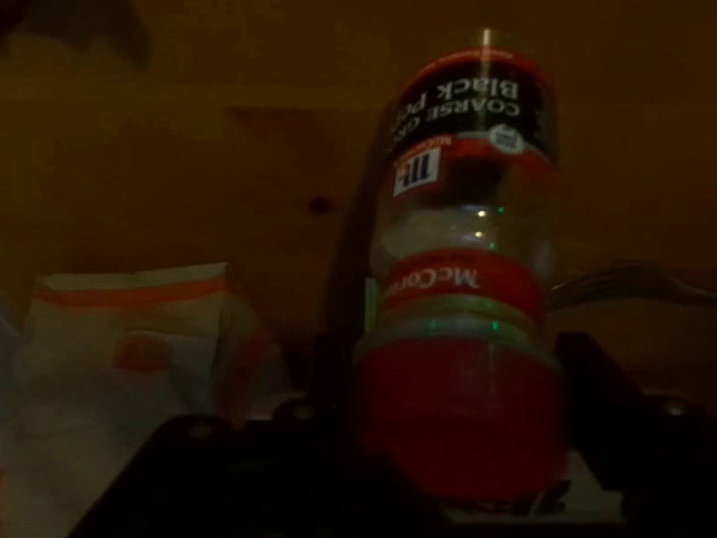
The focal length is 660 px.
<question>Seen from the camera, which is farther off, pixel (14, 118) or pixel (559, 318)? Answer in a sentence.</question>
<answer>It's pixel (559, 318).</answer>
<question>Less than 70 cm from the camera: is that where pixel (251, 401) is? (yes/no)</question>
<answer>Yes</answer>
<question>Farther one, pixel (98, 23) or pixel (411, 382)? Tell me briefly.</question>
<answer>Pixel (98, 23), by depth.</answer>
